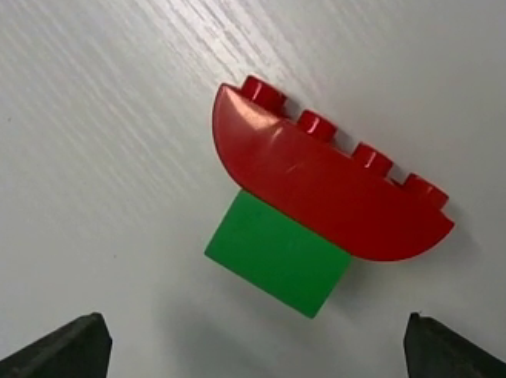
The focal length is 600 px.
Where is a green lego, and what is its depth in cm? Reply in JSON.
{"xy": [280, 252], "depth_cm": 14.7}
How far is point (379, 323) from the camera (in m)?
0.180
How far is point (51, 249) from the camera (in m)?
0.187
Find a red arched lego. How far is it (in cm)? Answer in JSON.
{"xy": [323, 182], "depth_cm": 14.3}
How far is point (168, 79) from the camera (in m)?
0.171
